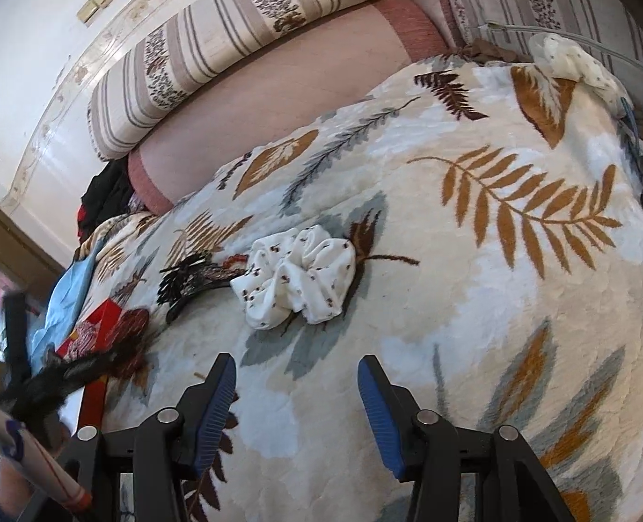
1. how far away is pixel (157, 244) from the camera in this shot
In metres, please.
approximately 0.456 m
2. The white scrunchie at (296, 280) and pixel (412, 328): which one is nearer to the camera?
pixel (412, 328)
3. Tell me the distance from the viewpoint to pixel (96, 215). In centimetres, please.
approximately 71.5 cm
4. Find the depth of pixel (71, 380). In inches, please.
approximately 5.8 in
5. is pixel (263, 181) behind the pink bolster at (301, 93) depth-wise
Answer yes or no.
no
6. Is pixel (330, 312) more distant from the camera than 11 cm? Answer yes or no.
yes
